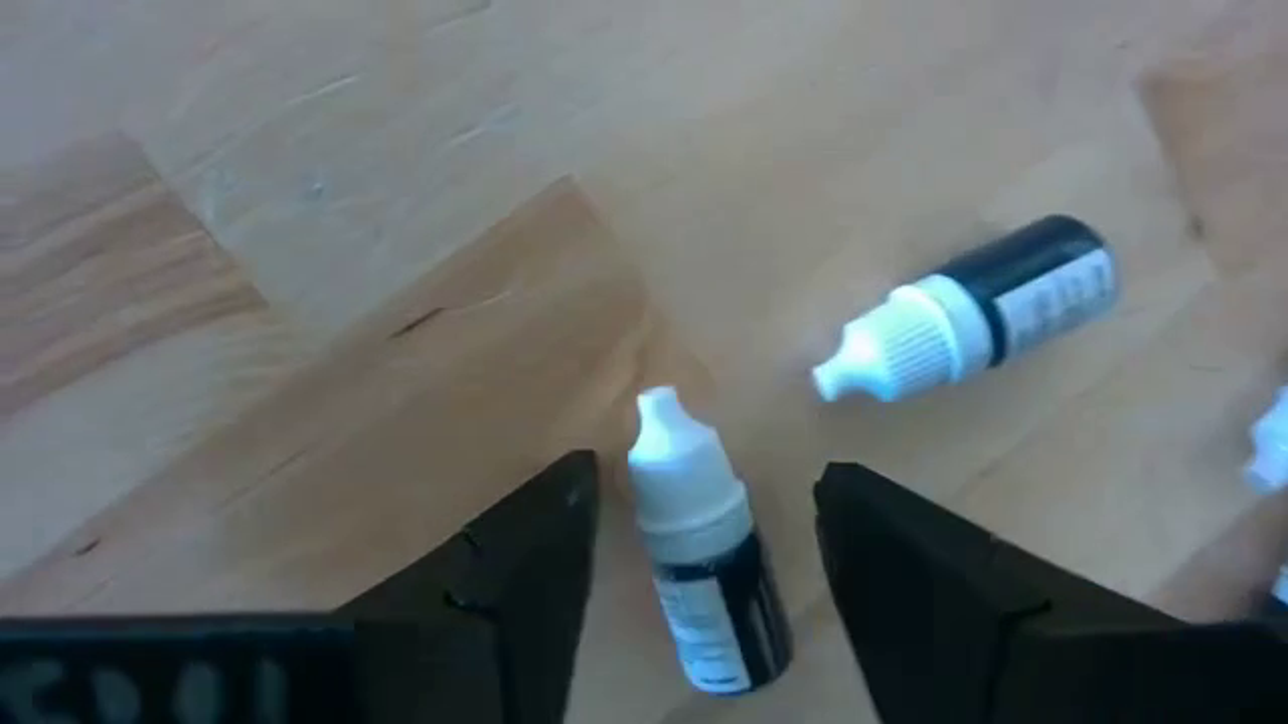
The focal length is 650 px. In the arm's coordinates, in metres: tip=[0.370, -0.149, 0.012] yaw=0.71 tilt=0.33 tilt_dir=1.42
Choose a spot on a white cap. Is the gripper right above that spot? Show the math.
White cap: at (701, 548)
Going straight down, the gripper lands at: (709, 482)
Gap right in the image ≈ -0.004 m
Gap up in the image ≈ -0.007 m
Image right, in the arm's axes = (cos(yaw), sin(yaw)) = (cos(0.71), sin(0.71)) = (0.758, 0.652)
Image up, in the arm's axes = (-sin(yaw), cos(yaw)) = (-0.652, 0.758)
Move = gap right × image right + gap up × image up = -0.004 × (0.758, 0.652) + (-0.007) × (-0.652, 0.758) = (0.002, -0.008) m
Goal = tip + move = (0.370, -0.149) + (0.002, -0.008) = (0.372, -0.157) m
Length of the move = √(0.002² + (-0.008)²) = 0.008 m
Lined up (within 0.02 m)? 0.008 < 0.02, so yes
